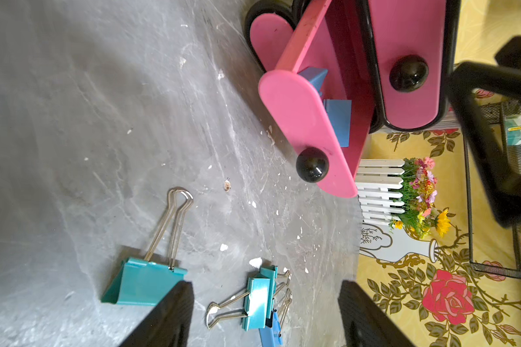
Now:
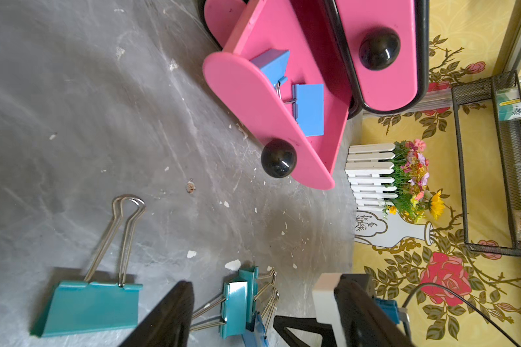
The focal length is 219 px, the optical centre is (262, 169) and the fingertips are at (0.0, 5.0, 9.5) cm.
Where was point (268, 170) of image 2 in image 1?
[302, 175]
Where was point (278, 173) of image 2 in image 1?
[311, 179]
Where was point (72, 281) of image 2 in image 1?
[136, 259]
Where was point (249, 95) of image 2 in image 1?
[298, 107]
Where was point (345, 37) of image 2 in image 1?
[376, 60]
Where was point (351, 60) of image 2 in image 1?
[379, 80]
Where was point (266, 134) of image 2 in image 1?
[301, 142]
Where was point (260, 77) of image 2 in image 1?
[312, 93]
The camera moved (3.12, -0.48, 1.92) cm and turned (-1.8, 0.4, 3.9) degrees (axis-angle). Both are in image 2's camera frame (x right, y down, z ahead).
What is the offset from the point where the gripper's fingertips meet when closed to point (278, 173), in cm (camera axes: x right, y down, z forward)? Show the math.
Same point in image 1: (311, 179)
Lens distortion: small
With the camera's turn undone = (311, 179) rotated by (1.8, -0.4, -3.9) degrees = (310, 169)
Disparity in x = 310 − 278 = 32 px
Pixels from centre = 310 − 262 = 48 px
Depth = (focal length × move right − pixels from centre × move ahead) / disparity = (219 × 3.12 − 48 × 1.92) / 32 = (683.28 − 92.16) / 32 = 591.12 / 32 = 18.5 cm
Right of the camera = (x − centre x) × depth / focal length = (278 − 262) × 18.5 / 219 = 1.4 cm
Down from the camera = (y − centre y) × depth / focal length = (173 − 169) × 18.5 / 219 = 0.3 cm
From the fingertips = (right, down, depth) − fingertips = (1.4, 0.3, 18.5) − (0.0, 5.0, 9.5) = (1.4, -4.7, 9.0) cm
If I closed now, would that point be between the fingertips? no
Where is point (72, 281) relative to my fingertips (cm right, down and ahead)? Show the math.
Same point in image 1: (136, 259)
Lens distortion: small
With the camera's turn undone = (136, 259) rotated by (1.8, -0.4, -3.9) degrees = (142, 260)
Disparity in x = 142 − 72 = 70 px
Pixels from centre = 142 − 262 = -120 px
Depth = (focal length × move right − pixels from centre × move ahead) / disparity = (219 × 3.12 − (-120) × 1.92) / 70 = (683.28 − (-230.4)) / 70 = 913.68 / 70 = 13.1 cm
Right of the camera ≈ -11.5 cm
Down from the camera ≈ 6.2 cm
From the fingertips = (right, down, depth) − fingertips = (-11.5, 6.2, 13.1) − (0.0, 5.0, 9.5) = (-11.5, 1.2, 3.6) cm
If I closed now, would that point be between the fingertips? no
